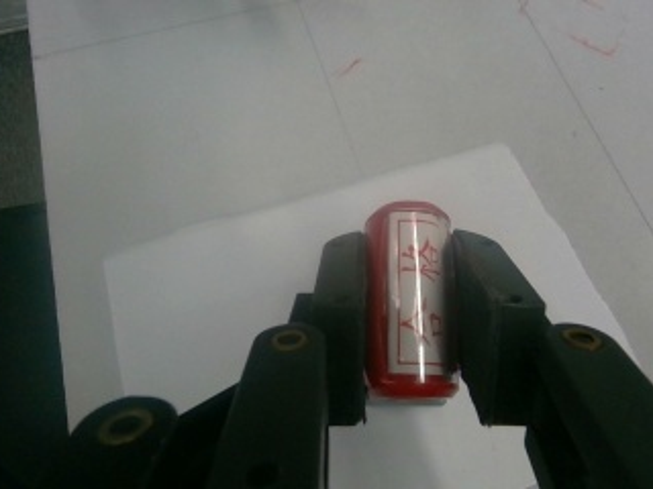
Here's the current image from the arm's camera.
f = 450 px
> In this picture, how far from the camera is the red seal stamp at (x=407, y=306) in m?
~0.09 meters
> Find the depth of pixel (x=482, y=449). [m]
~0.13 meters
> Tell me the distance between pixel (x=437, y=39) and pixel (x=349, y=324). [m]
~0.15 meters
